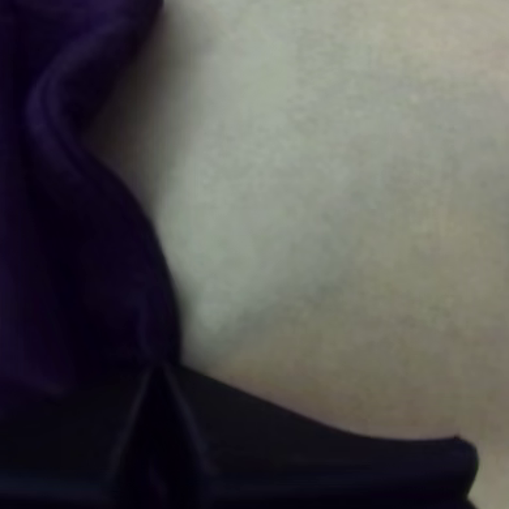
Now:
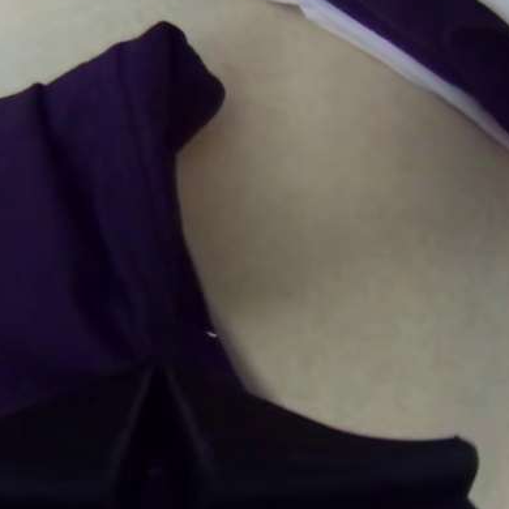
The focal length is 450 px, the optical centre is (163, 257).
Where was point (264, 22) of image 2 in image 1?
out of view
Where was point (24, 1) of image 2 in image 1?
out of view
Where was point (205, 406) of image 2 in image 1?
on the gripper
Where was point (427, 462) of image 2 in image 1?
on the gripper
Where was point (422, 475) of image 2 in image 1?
on the gripper
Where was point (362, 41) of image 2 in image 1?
out of view
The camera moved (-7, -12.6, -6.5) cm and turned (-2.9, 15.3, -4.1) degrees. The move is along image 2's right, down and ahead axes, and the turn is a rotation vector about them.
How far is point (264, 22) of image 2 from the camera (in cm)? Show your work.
Match in image 1: out of view, so can't triangulate
Estimated depth ≈ 17.7 cm
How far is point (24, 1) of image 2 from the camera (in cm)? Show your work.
Match in image 1: out of view, so can't triangulate
Estimated depth ≈ 18.4 cm
